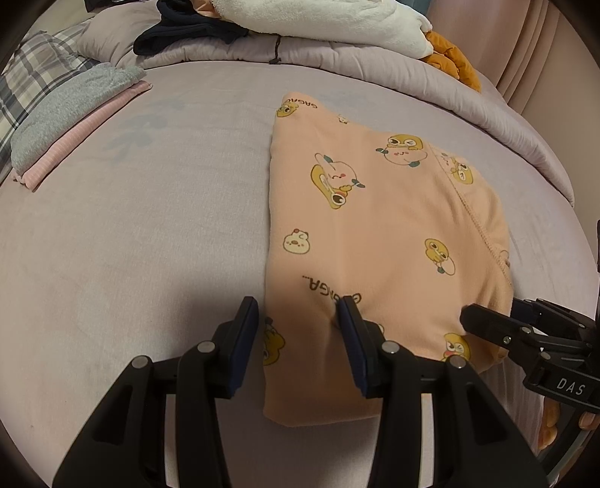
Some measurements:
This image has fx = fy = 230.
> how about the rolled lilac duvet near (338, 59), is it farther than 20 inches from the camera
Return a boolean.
False
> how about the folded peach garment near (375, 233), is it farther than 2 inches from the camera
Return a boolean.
True
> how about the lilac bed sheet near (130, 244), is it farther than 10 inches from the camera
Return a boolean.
False
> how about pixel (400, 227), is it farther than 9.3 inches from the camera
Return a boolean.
False
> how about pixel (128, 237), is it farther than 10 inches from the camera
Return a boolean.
False
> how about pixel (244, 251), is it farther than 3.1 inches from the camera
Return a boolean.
True
